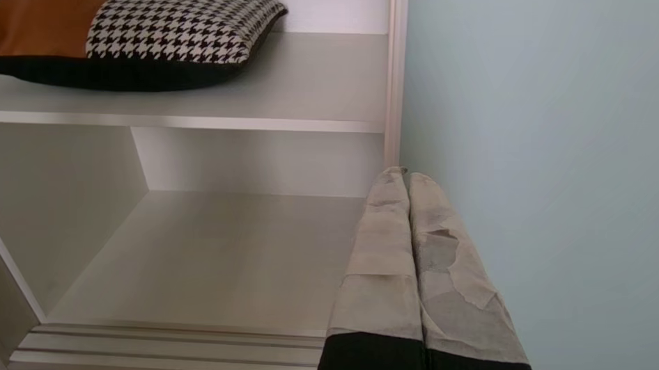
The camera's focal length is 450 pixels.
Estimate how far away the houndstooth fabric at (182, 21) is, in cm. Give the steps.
True size ≈ 26.3 cm
Endpoints: (94, 17), (267, 25)
Size in pixels = sqrt((267 - 94)^2 + (25 - 17)^2) = 173 px
Depth = focal length * true size / size in pixels = 450 * 26.3 / 173 = 68.4 cm
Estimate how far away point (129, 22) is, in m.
0.632
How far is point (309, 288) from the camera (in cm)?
93.6
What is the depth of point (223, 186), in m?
1.205
